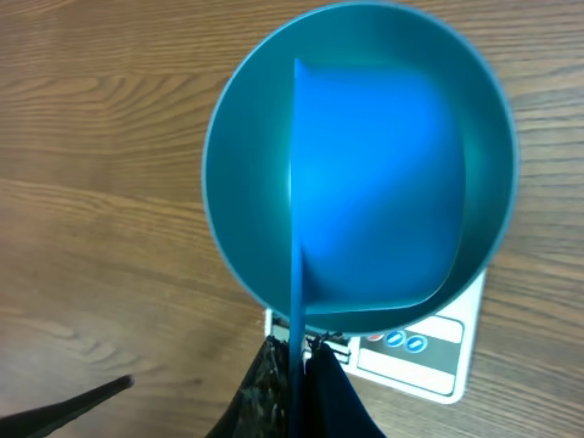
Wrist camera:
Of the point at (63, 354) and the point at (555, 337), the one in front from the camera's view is the point at (555, 337).
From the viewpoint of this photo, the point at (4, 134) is 20 inches away.
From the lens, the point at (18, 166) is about 20 inches away.
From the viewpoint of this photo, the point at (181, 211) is 15 inches away.
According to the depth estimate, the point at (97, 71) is 17 inches from the camera.
